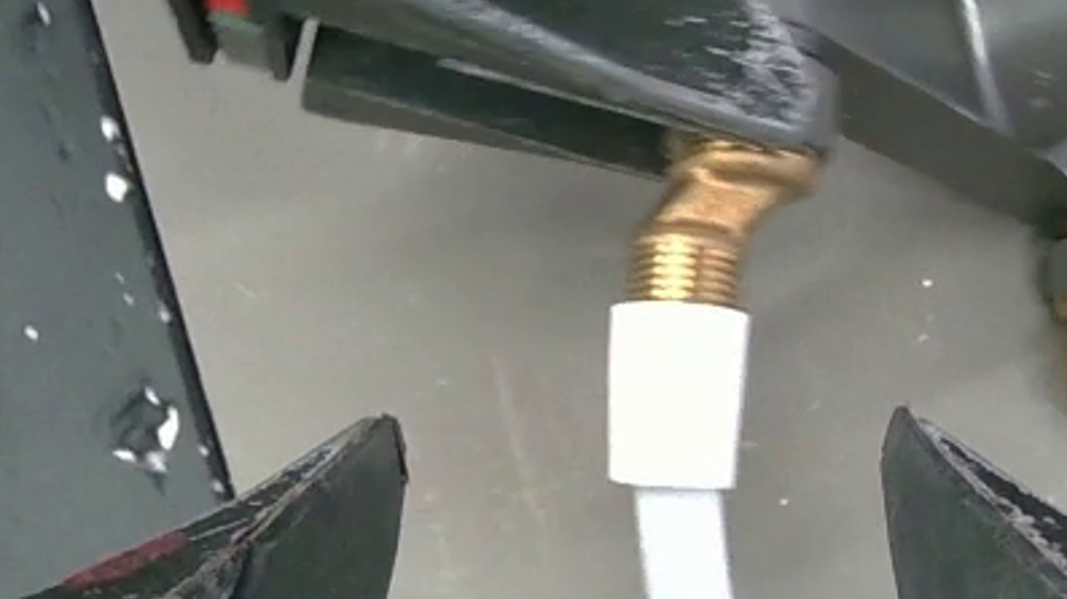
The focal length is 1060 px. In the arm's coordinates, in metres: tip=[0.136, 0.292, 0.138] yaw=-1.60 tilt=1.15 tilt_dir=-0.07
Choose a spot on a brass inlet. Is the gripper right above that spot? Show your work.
Brass inlet: pixel (713, 224)
Spot straight below the gripper: (636, 456)
Error right in the picture ≈ 0.012 m
Error up in the picture ≈ 0.036 m
Picture right, in the arm's axes = (cos(yaw), sin(yaw)) = (cos(-1.60), sin(-1.60)) = (-0.029, -1.000)
Picture up, in the arm's axes = (-sin(yaw), cos(yaw)) = (1.000, -0.029)
Move = error right · picture right + error up · picture up = 0.012 · (-0.029, -1.000) + 0.036 · (1.000, -0.029) = (0.036, -0.013) m
New position = tip + move = (0.136, 0.292) + (0.036, -0.013) = (0.172, 0.279) m
Distance to move = √(0.036² + (-0.013)²) = 0.038 m
Lined up (within 0.02 m)? 0.038 ≥ 0.02, so no
